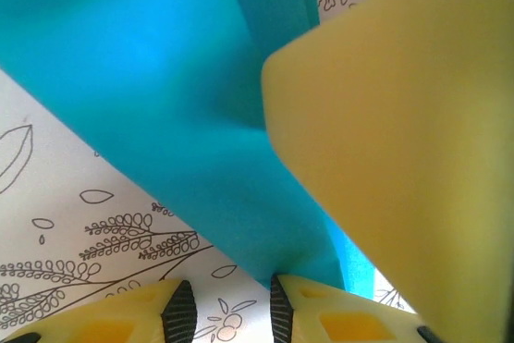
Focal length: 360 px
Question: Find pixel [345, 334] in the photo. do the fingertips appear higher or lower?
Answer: Higher.

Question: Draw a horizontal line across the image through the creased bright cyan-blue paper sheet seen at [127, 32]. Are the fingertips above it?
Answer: No.

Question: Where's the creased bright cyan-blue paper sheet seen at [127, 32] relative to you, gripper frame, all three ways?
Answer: Left 2.0 cm / up 6.3 cm / forward 0.5 cm.

